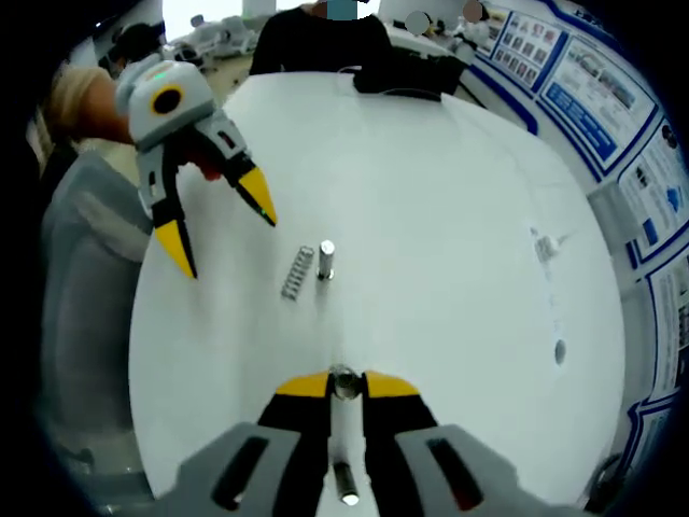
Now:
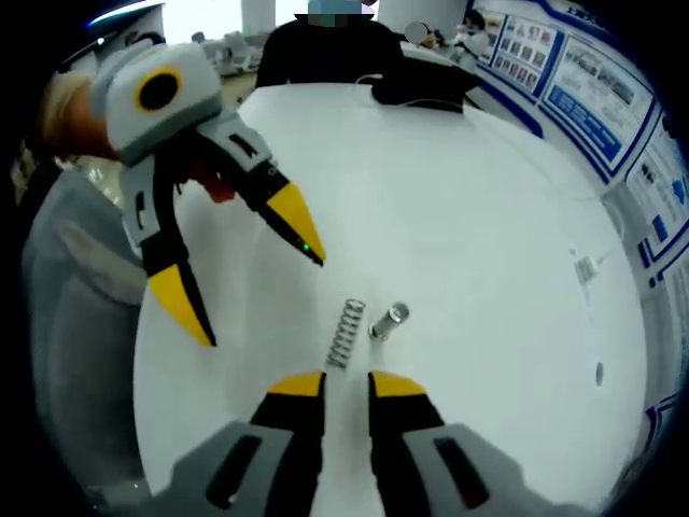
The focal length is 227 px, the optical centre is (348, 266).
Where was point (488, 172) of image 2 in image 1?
[452, 155]
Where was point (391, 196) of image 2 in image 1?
[351, 173]
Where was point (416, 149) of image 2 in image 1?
[383, 133]
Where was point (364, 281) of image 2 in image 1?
[318, 238]
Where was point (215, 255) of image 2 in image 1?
[206, 218]
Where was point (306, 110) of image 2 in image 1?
[291, 98]
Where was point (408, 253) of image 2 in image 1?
[358, 218]
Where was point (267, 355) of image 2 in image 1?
[239, 292]
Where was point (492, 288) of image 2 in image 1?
[435, 251]
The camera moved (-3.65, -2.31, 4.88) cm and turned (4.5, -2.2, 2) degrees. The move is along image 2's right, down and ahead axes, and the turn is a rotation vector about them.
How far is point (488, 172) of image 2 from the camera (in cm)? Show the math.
In image 1: (452, 155)
Lens distortion: too large to triangulate
Estimated depth ~ 29.1 cm
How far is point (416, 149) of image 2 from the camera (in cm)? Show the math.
In image 1: (383, 133)
Lens distortion: too large to triangulate
Estimated depth ~ 29.4 cm
